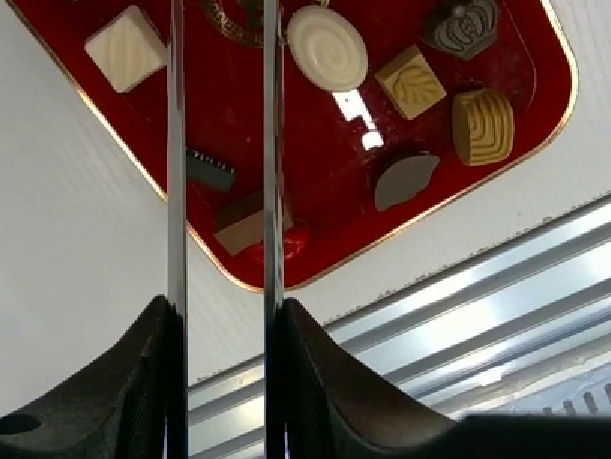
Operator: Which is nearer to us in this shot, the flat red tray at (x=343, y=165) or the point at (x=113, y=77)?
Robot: The point at (x=113, y=77) sits closer.
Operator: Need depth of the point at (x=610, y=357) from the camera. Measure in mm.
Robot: It's about 324 mm away.
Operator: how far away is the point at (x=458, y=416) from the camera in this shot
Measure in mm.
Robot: I'd estimate 333 mm.
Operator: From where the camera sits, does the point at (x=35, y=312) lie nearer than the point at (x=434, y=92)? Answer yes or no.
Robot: No
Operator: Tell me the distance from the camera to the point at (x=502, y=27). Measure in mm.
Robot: It's 247 mm away.
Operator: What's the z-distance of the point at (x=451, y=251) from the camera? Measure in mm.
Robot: The point at (x=451, y=251) sits about 293 mm away.
